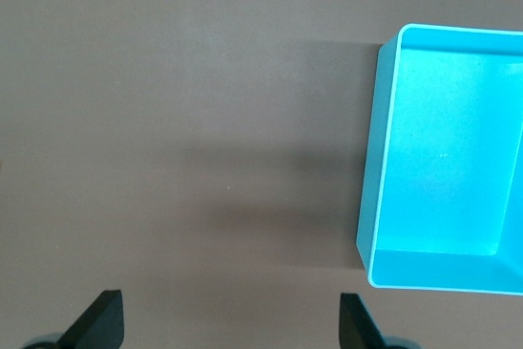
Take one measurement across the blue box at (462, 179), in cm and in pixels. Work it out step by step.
True size ≈ 32.3 cm
Endpoints: (456, 291), (471, 28)
Size in pixels = sqrt((471 - 456)^2 + (291 - 28)^2) = 263 px
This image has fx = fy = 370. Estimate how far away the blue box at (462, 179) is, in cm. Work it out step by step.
Depth = focal length * true size / size in pixels = 370 * 32.3 / 263 = 45.4 cm
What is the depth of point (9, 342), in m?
0.598
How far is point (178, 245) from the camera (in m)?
0.567
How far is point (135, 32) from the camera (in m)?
0.510
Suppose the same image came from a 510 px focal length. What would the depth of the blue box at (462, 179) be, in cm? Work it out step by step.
Depth = focal length * true size / size in pixels = 510 * 32.3 / 263 = 62.6 cm
